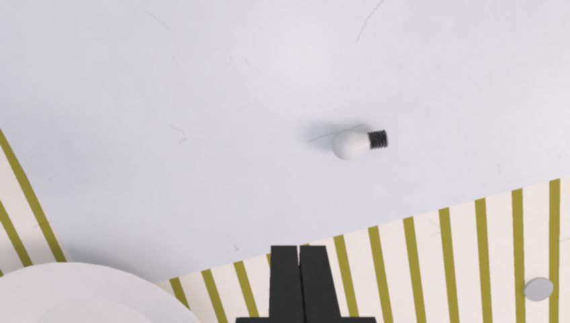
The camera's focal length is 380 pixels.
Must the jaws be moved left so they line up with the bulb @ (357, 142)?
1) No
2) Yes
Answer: 1)
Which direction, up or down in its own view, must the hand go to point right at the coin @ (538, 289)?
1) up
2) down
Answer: 2)
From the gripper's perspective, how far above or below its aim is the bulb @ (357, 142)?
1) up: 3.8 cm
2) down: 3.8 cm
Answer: 1)
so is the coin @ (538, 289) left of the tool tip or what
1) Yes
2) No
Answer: 2)
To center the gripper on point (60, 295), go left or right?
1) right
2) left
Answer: 2)
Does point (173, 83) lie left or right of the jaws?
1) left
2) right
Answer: 1)
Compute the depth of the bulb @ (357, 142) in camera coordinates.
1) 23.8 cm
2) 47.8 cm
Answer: 1)
